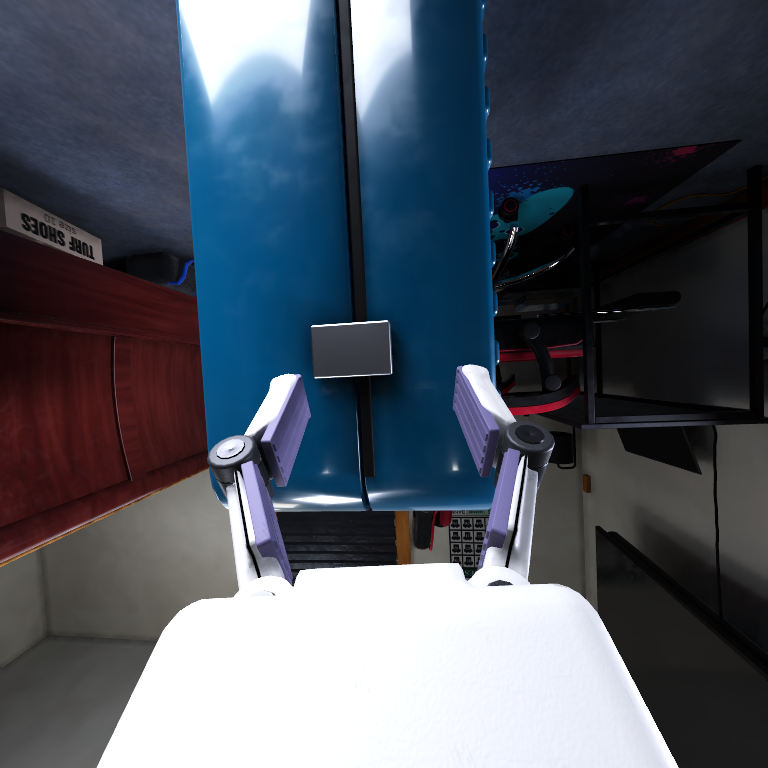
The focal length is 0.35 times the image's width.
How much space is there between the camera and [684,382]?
48.96 inches

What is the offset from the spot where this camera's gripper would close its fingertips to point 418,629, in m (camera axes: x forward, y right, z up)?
(-0.091, 0.007, -0.028)

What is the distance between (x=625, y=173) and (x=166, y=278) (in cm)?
160.5

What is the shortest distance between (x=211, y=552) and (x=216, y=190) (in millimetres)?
2821

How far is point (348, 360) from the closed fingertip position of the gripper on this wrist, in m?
0.093

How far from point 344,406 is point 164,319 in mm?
1122

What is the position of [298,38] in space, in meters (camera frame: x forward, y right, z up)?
(0.228, -0.065, 0.263)

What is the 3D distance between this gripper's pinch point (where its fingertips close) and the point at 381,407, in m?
0.097

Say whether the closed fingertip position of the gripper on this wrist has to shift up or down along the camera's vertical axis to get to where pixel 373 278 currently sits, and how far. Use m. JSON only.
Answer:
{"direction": "up", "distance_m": 0.089}

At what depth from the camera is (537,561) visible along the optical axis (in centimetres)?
209.8

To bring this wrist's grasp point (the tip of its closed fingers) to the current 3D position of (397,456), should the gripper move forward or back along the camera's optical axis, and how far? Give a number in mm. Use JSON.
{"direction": "forward", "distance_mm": 97}

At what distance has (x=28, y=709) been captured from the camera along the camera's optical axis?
192.6cm

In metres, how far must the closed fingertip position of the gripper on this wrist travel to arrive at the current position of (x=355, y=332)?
0.098

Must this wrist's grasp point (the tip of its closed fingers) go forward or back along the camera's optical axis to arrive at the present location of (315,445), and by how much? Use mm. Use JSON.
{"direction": "forward", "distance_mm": 103}

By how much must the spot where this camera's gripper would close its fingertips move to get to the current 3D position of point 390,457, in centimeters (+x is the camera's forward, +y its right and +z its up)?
(9.8, 0.7, -4.9)

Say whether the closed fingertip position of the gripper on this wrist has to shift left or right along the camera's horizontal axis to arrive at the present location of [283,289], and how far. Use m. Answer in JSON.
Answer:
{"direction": "left", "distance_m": 0.078}

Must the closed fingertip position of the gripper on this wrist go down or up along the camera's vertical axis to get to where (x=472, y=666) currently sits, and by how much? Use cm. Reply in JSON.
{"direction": "down", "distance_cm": 3.0}

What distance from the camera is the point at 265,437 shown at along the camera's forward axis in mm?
103

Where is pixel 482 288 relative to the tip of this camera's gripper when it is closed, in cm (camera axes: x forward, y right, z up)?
(8.6, 7.5, 7.9)

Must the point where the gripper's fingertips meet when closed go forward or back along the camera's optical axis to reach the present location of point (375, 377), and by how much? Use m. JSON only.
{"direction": "forward", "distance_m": 0.096}
